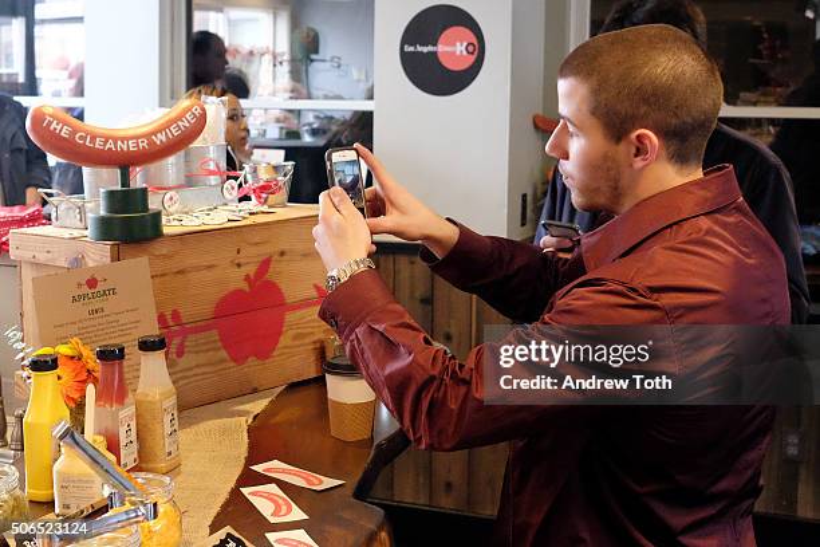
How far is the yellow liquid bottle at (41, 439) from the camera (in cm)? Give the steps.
Edges: (52, 353), (38, 502)
True size ≈ 22.0 cm
Size in pixels = √((52 − 38)² + (502 − 353)²) = 150 px
Focal length ≈ 1000 px
Depth = focal length × true size / size in pixels = 1000 × 22.0 / 150 = 146.7 cm
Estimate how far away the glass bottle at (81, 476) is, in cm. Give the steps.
Edges: (66, 444), (66, 515)
True size ≈ 9.9 cm
Size in pixels = 515 − 444 = 71 px
Depth = focal length × true size / size in pixels = 1000 × 9.9 / 71 = 139.4 cm
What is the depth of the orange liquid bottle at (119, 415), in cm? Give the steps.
Edges: (117, 343), (124, 469)
True size ≈ 19.2 cm
Size in pixels = √((124 − 117)² + (469 − 343)²) = 126 px
Depth = focal length × true size / size in pixels = 1000 × 19.2 / 126 = 152.4 cm
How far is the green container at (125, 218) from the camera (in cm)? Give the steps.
Edges: (88, 219), (162, 219)
True size ≈ 13.4 cm
Size in pixels = 162 − 88 = 74 px
Depth = focal length × true size / size in pixels = 1000 × 13.4 / 74 = 181.1 cm
